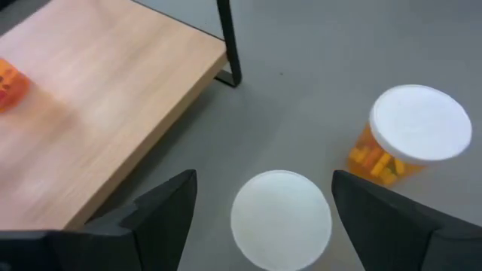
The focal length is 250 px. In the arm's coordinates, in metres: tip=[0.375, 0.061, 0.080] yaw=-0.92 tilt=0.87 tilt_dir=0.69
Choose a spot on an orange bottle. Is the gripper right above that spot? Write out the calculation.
Orange bottle: pixel (13, 81)
Where the gripper would land: (265, 180)
Error right in the picture ≈ -0.180 m
Error up in the picture ≈ 0.088 m
Picture right, in the arm's axes = (cos(yaw), sin(yaw)) = (cos(-0.92), sin(-0.92)) = (0.606, -0.796)
Picture up, in the arm's axes = (-sin(yaw), cos(yaw)) = (0.796, 0.606)
Move = error right × picture right + error up × picture up = -0.180 × (0.606, -0.796) + 0.088 × (0.796, 0.606) = (-0.039, 0.197) m
New position = tip + move = (0.375, 0.061) + (-0.039, 0.197) = (0.336, 0.258) m
Distance to move = √((-0.039)² + 0.197²) = 0.201 m
Lined up (within 0.02 m)? 0.201 ≥ 0.02, so no
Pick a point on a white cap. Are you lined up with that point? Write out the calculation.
White cap: pixel (420, 125)
Where the gripper would land: (265, 180)
Error right in the picture ≈ 0.075 m
Error up in the picture ≈ 0.024 m
Picture right, in the arm's axes = (cos(yaw), sin(yaw)) = (cos(-0.92), sin(-0.92)) = (0.606, -0.796)
Picture up, in the arm's axes = (-sin(yaw), cos(yaw)) = (0.796, 0.606)
Move = error right × picture right + error up × picture up = 0.075 × (0.606, -0.796) + 0.024 × (0.796, 0.606) = (0.065, -0.045) m
New position = tip + move = (0.375, 0.061) + (0.065, -0.045) = (0.440, 0.016) m
Distance to move = √(0.065² + (-0.045)²) = 0.079 m
Lined up (within 0.02 m)? 0.079 ≥ 0.02, so no
